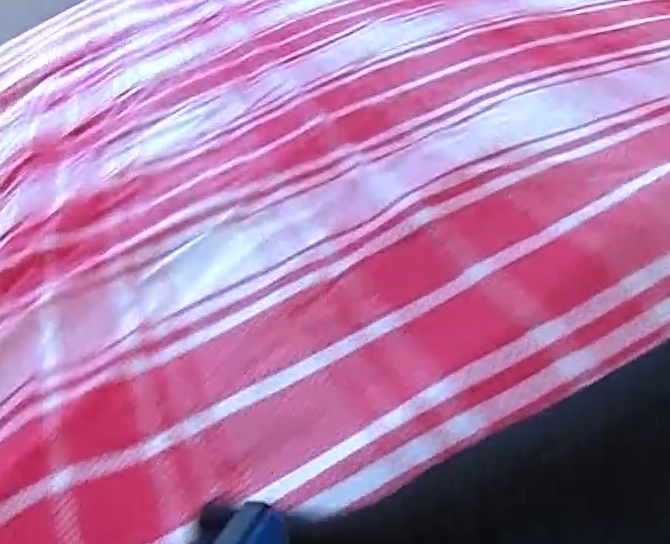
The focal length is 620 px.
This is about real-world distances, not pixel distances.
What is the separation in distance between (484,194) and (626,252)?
6.9 cm

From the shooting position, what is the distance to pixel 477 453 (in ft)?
0.475

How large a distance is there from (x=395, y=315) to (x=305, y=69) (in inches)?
10.26

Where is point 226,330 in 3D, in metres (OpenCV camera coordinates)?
(-0.042, 0.021, 0.231)

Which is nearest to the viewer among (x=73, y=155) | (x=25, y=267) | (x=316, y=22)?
(x=25, y=267)

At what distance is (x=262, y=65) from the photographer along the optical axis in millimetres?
444

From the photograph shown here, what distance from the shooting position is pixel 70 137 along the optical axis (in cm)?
45.2

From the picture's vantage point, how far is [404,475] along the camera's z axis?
0.161m

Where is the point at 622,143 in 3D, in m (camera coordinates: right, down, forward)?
(0.128, -0.062, 0.255)

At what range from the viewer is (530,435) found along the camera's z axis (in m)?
0.145

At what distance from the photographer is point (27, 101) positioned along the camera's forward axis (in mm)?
607

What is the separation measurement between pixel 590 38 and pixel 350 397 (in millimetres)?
306

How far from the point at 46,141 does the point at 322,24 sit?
24.7 cm

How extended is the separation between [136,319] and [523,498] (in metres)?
0.178

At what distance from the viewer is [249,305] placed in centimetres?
23.9

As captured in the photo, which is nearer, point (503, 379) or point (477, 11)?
point (503, 379)

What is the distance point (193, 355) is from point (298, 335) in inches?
1.66

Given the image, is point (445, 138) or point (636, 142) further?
point (445, 138)

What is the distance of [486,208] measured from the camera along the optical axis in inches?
9.52

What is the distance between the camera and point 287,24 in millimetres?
517

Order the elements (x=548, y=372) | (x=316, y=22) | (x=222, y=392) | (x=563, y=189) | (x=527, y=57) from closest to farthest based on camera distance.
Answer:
(x=548, y=372)
(x=222, y=392)
(x=563, y=189)
(x=527, y=57)
(x=316, y=22)

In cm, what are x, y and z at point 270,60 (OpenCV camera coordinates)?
(-5.5, -16.0, 44.8)

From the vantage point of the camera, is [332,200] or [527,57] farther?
[527,57]
